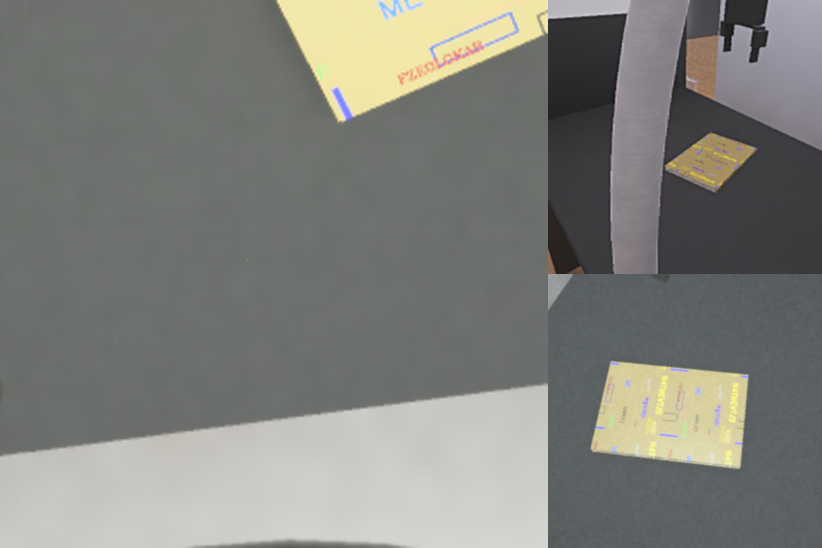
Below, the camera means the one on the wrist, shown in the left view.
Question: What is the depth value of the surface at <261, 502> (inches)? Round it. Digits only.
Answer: 33

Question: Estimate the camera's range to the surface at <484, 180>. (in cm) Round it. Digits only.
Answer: 51

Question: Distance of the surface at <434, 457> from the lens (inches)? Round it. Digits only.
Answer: 33

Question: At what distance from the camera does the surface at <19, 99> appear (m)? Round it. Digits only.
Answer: 0.48

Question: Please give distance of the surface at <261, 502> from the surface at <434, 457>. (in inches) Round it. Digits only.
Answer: 5

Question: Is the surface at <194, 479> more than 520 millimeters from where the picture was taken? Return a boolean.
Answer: true

